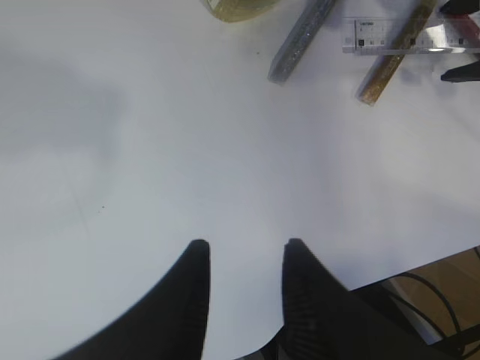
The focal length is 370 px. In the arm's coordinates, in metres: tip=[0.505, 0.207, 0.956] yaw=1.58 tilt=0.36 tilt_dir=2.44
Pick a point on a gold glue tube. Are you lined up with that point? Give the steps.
Gold glue tube: pixel (372, 90)
Spot straight below the gripper: (190, 183)
Gap right in the picture ≈ 0.162 m
Gap up in the picture ≈ 0.081 m
Picture right, in the arm's axes = (cos(yaw), sin(yaw)) = (cos(1.58), sin(1.58)) = (-0.009, 1.000)
Picture up, in the arm's axes = (-sin(yaw), cos(yaw)) = (-1.000, -0.009)
Move = gap right · picture right + gap up · picture up = 0.162 · (-0.009, 1.000) + 0.081 · (-1.000, -0.009) = (-0.082, 0.161) m
Goal = tip + move = (0.505, 0.207) + (-0.082, 0.161) = (0.423, 0.368) m
Length of the move = √((-0.082)² + 0.161²) = 0.181 m
Lined up (within 0.02 m)? 0.181 ≥ 0.02, so no
